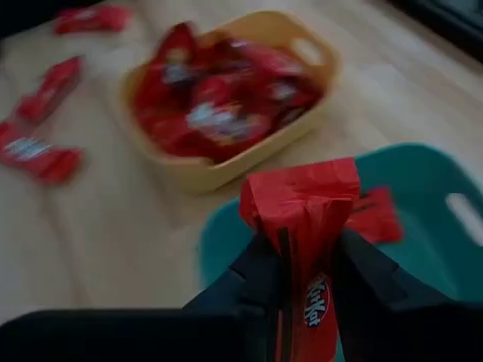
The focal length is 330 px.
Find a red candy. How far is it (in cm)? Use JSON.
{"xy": [105, 18], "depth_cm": 36.8}
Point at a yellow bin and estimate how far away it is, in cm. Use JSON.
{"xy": [273, 28], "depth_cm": 27.2}
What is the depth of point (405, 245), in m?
0.22
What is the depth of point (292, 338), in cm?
10.0
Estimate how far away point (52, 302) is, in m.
0.22
